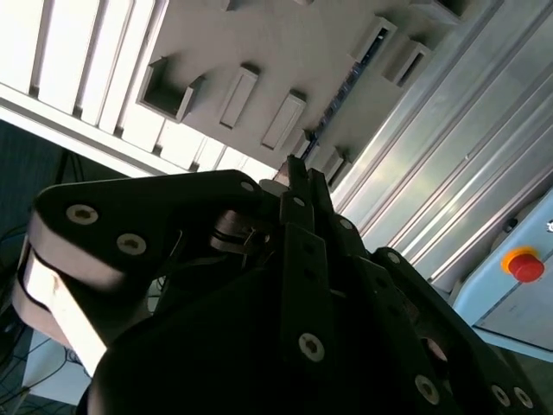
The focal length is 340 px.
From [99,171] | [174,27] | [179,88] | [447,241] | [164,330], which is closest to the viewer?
[164,330]

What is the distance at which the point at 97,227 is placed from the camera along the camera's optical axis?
74mm

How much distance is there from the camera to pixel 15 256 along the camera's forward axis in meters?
1.493

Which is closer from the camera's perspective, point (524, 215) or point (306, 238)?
point (306, 238)

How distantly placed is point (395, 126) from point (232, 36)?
0.551 feet

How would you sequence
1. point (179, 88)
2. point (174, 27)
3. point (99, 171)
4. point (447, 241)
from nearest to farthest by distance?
point (174, 27) → point (179, 88) → point (447, 241) → point (99, 171)

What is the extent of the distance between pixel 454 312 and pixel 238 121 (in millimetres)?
255

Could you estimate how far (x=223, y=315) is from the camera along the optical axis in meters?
0.072

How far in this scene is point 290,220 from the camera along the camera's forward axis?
0.362 feet

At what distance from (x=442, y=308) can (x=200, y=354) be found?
81 millimetres

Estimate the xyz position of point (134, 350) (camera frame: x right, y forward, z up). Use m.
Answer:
(-0.024, 0.058, -0.025)

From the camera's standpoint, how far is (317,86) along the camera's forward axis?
301mm

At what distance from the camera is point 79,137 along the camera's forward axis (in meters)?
0.338

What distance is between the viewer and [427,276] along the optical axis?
0.422 meters

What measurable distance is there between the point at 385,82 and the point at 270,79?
10.2cm

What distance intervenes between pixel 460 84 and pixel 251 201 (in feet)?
0.920

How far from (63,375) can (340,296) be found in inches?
79.09

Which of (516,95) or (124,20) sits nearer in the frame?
(124,20)

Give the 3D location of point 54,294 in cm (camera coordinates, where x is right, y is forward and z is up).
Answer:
(-4.9, 7.5, -2.0)

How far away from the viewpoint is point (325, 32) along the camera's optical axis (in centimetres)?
27.8

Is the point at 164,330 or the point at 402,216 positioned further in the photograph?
the point at 402,216

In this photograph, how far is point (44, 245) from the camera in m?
0.071

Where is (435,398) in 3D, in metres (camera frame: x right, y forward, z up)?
(0.032, 0.067, -0.038)
